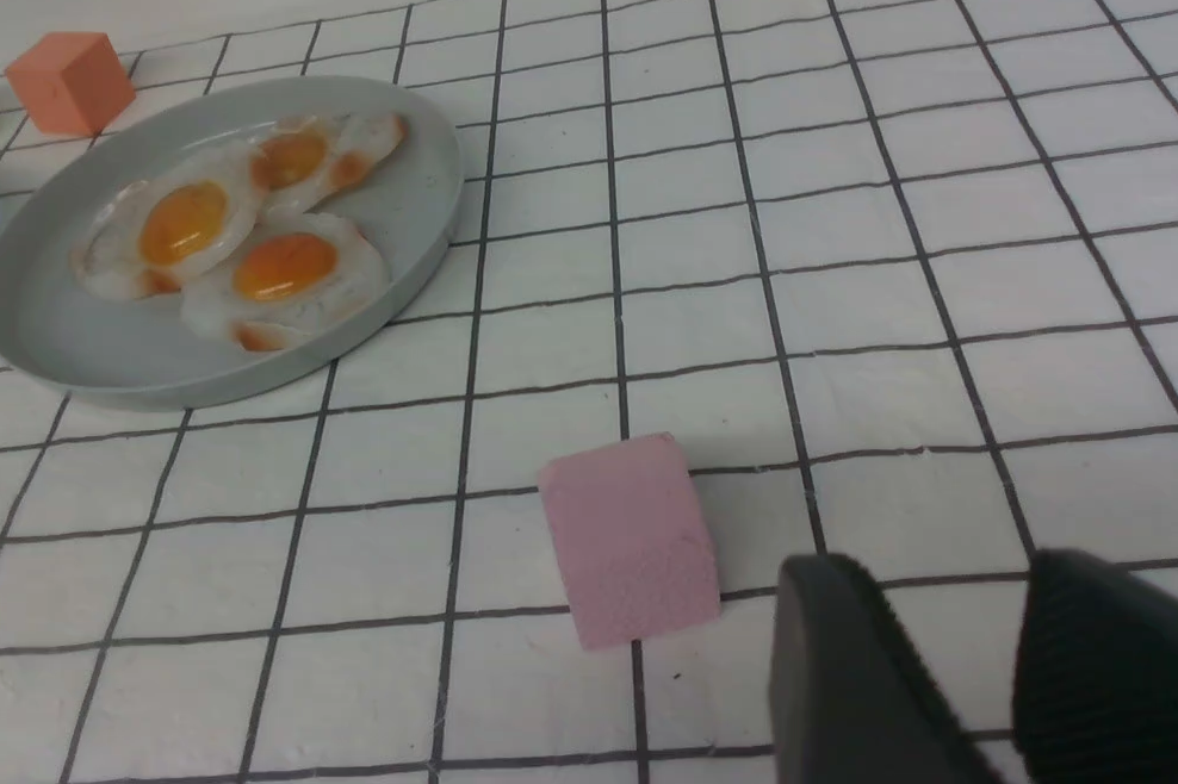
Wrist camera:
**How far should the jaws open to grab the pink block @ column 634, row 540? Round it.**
4 centimetres

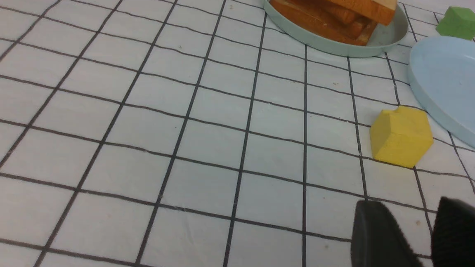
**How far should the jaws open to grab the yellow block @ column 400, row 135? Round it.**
5 centimetres

